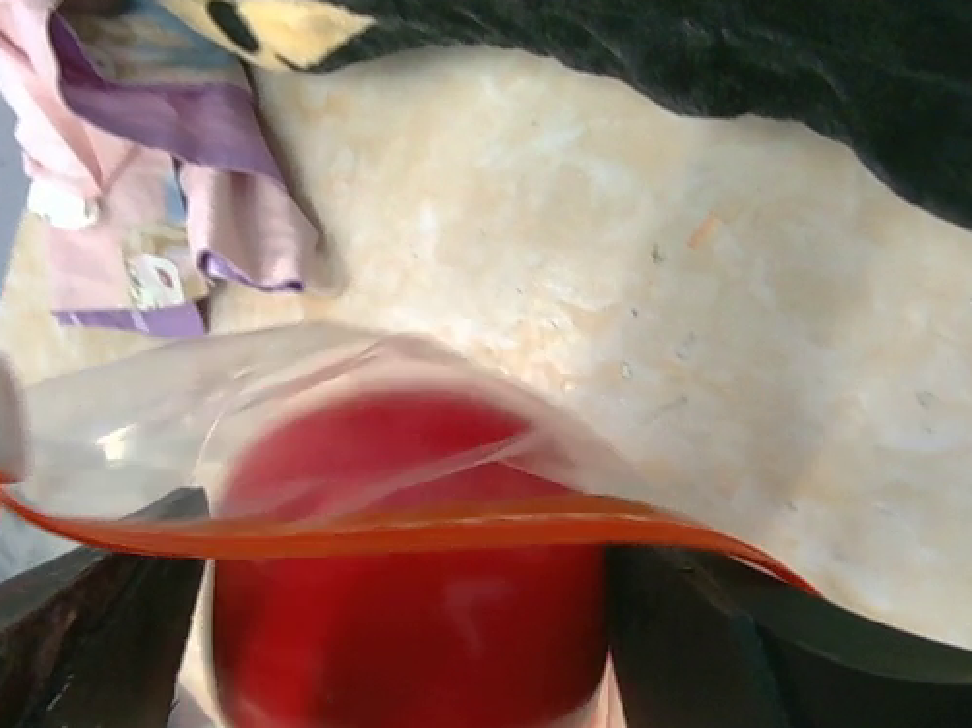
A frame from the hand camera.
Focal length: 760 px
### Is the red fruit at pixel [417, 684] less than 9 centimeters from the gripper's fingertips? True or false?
true

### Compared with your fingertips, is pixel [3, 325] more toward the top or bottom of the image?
top

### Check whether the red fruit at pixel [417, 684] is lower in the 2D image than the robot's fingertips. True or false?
true

